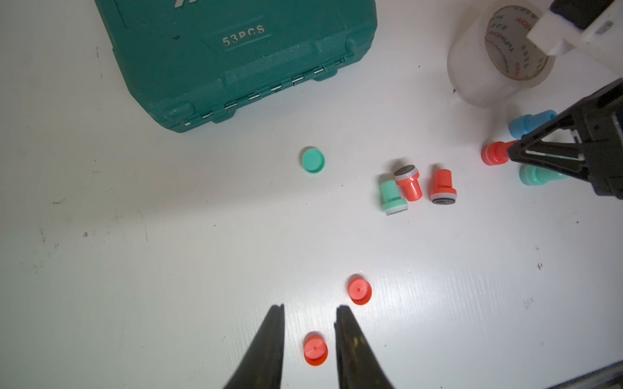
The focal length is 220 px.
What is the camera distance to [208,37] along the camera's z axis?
0.194 metres

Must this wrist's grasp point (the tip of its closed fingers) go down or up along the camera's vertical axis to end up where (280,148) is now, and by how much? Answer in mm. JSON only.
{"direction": "up", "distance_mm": 99}

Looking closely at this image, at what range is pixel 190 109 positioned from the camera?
0.652ft

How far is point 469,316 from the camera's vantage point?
261 millimetres

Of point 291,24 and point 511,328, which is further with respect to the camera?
point 511,328

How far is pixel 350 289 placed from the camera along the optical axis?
24.5 centimetres

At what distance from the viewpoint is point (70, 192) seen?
223 millimetres

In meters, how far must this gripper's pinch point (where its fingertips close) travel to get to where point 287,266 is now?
0.151

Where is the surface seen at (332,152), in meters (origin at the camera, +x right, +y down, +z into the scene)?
(0.025, -0.046, 0.255)

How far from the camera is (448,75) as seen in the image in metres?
0.277

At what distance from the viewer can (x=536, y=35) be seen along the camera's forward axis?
0.183m

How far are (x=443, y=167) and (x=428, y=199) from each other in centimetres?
4.3

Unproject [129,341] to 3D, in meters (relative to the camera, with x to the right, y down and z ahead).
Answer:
(-0.184, 0.140, 0.220)

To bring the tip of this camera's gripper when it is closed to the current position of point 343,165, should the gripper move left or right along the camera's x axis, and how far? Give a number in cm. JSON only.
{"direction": "right", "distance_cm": 3.9}

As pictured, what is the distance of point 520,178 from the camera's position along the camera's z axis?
27.8 centimetres

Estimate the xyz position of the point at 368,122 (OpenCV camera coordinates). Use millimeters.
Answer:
(70, -81, 262)

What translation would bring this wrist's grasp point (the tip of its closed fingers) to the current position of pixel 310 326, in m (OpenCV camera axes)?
(0.000, 0.087, 0.145)

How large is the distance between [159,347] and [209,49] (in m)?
0.278

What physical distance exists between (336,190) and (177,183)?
175 mm

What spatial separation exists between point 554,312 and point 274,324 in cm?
38.7

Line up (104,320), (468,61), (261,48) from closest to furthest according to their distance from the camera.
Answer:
(261,48) < (104,320) < (468,61)

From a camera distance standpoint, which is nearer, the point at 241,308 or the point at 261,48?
the point at 261,48

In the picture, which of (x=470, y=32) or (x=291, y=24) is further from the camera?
(x=470, y=32)

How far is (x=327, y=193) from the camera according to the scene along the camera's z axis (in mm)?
251

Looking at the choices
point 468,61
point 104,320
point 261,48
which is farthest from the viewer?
point 468,61

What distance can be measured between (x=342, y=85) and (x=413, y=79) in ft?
0.301

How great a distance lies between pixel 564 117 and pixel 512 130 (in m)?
0.083
